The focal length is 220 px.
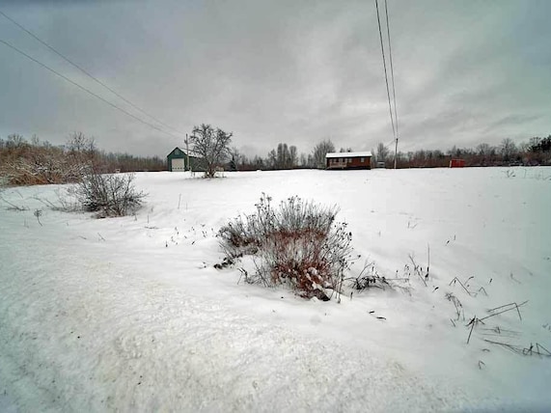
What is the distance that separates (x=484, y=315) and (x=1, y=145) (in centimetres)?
3921

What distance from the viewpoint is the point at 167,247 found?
459cm

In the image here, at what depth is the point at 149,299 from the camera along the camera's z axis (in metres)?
2.44

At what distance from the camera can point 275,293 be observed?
2920mm

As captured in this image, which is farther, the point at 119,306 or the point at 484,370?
the point at 119,306

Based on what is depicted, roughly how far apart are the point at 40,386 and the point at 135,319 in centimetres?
70

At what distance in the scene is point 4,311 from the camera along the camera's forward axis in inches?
83.4

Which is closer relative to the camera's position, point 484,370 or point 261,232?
point 484,370

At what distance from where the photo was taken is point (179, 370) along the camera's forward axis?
1.62m

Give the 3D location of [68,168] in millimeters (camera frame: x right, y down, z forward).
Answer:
(-15038, -2727, 15293)

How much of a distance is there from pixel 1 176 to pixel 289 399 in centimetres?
2464

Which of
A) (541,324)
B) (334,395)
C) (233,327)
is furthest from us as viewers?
(541,324)

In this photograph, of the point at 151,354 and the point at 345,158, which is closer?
the point at 151,354

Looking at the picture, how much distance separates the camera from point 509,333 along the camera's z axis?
8.15 feet

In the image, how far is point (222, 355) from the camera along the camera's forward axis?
175 cm

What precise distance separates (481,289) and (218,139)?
22.0m

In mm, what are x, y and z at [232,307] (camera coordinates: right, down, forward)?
(-501, 1154, 2458)

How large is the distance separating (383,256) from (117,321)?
14.2ft

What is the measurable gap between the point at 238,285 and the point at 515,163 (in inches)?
1732

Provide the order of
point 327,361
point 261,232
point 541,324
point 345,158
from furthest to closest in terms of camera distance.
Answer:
point 345,158
point 261,232
point 541,324
point 327,361

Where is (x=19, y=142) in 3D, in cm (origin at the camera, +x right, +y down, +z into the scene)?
(-2659, -662, 2182)

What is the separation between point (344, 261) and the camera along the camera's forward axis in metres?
3.73

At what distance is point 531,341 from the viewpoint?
236 cm
